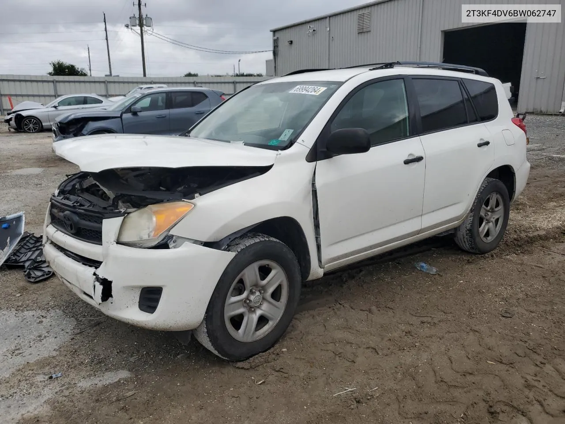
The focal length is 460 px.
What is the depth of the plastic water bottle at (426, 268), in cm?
436.7
